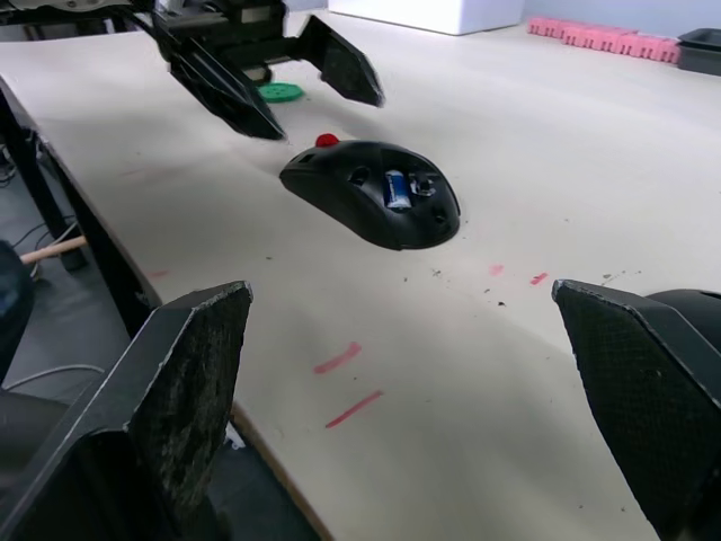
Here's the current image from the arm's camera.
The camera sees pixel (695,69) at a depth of 0.495 m.
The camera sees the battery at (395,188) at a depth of 0.217 m.
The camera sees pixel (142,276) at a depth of 0.194 m.
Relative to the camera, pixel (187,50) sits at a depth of 0.216 m.
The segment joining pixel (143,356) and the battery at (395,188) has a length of 0.169 m.
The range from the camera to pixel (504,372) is 0.148 m.
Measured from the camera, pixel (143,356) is 0.063 m away.
